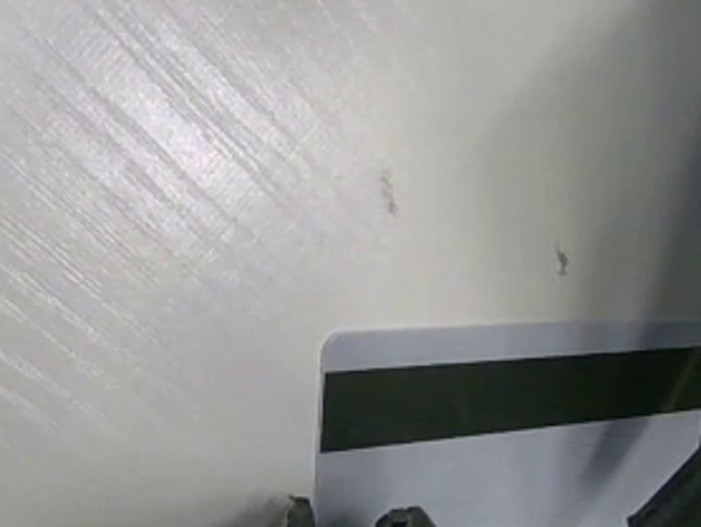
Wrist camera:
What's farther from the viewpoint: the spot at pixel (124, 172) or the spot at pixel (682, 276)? I think the spot at pixel (682, 276).
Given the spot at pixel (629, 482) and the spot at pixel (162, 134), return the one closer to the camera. It looks like the spot at pixel (162, 134) is nearer.
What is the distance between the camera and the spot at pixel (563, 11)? 162 mm or so.
